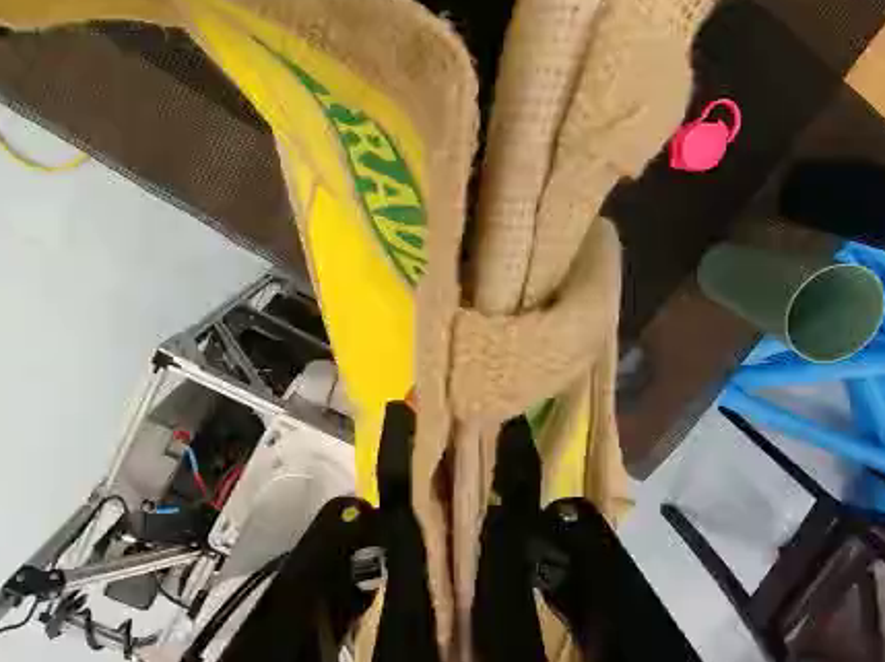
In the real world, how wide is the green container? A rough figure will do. around 3 inches
